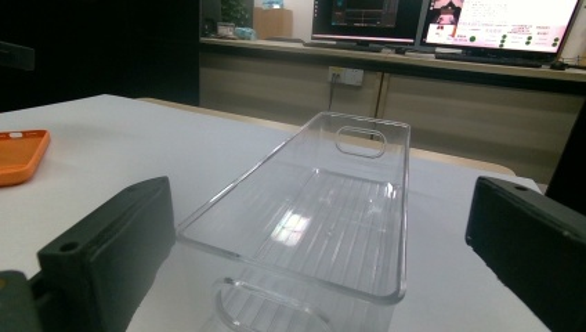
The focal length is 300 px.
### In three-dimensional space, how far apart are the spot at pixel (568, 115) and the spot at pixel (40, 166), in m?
About 1.697 m.

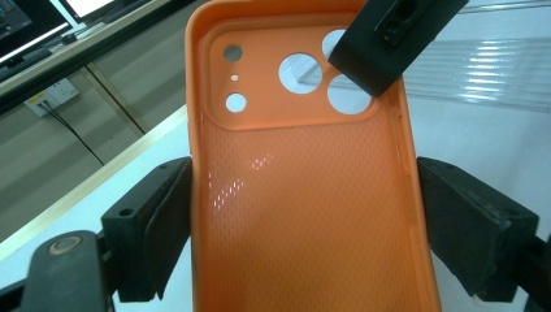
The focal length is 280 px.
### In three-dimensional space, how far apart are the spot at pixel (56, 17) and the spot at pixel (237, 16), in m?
About 1.730 m.

